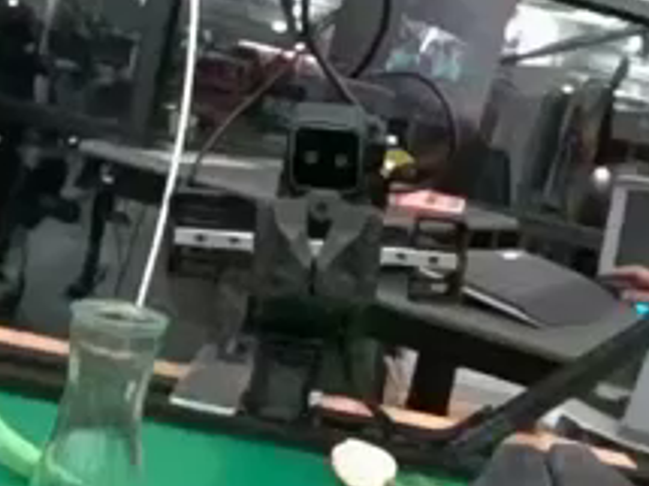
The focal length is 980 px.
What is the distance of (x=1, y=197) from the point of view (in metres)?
3.419

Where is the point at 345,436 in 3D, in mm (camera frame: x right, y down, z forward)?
(18, 153, 766)

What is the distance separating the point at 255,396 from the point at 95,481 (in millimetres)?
291

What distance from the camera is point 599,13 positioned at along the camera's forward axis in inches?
143.92

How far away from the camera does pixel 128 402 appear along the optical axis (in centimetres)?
49.5

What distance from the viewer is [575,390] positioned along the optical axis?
767 mm

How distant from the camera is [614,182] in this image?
7.532 ft

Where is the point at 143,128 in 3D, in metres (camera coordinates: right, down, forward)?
(-0.254, -0.161, 1.453)

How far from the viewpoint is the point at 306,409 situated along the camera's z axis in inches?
30.28

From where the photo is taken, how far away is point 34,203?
3.441 m

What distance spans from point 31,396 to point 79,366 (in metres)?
0.300

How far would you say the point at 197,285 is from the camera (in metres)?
0.618

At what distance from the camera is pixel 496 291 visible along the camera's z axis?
3.881ft

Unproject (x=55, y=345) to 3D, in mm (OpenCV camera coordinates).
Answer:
(-231, 91, 877)
